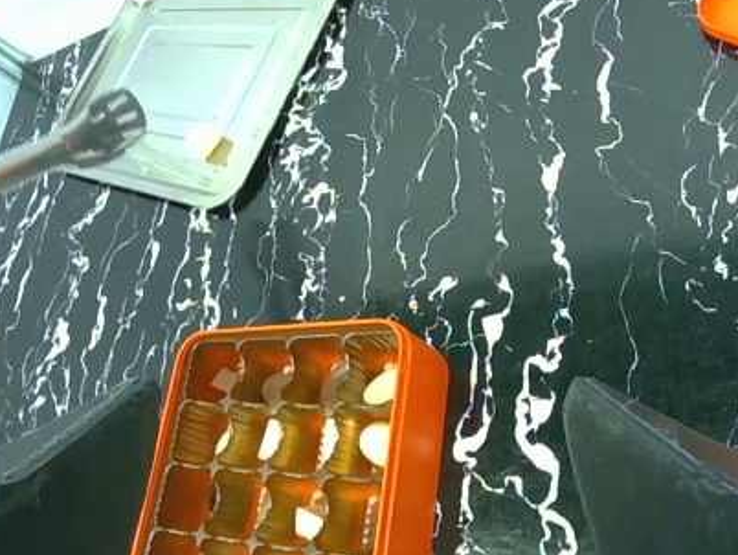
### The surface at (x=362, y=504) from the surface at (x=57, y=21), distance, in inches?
Roughly 31.3 in in a straight line.

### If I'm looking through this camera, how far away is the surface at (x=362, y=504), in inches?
About 17.1 in.

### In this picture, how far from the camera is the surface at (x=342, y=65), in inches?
24.6 in.

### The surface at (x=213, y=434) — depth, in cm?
It's about 49.7 cm away.

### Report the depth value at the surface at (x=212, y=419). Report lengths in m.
The surface at (x=212, y=419) sits about 0.497 m away.

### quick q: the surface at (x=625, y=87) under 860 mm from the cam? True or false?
true

